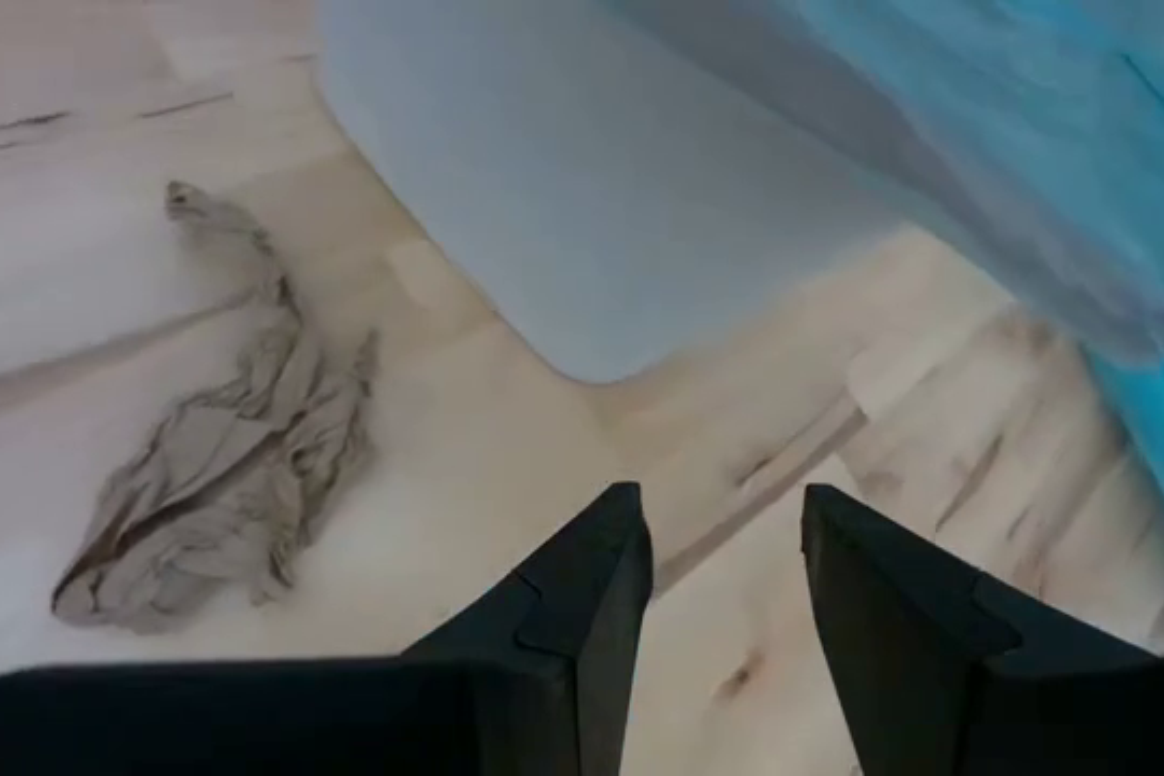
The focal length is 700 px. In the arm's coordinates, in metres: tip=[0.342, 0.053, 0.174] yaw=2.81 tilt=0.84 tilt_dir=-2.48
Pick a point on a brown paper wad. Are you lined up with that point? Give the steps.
Brown paper wad: at (231, 466)
Spot straight below the gripper: (445, 584)
Gap right in the image ≈ -0.072 m
Gap up in the image ≈ 0.032 m
Image right, in the arm's axes = (cos(yaw), sin(yaw)) = (cos(2.81), sin(2.81)) = (-0.946, 0.326)
Image up, in the arm's axes = (-sin(yaw), cos(yaw)) = (-0.326, -0.946)
Move = gap right × image right + gap up × image up = -0.072 × (-0.946, 0.326) + 0.032 × (-0.326, -0.946) = (0.058, -0.054) m
Target = tip + move = (0.342, 0.053) + (0.058, -0.054) = (0.400, -0.001) m
Distance to move = √(0.058² + (-0.054)²) = 0.079 m
Lined up (within 0.02 m)? 0.079 ≥ 0.02, so no
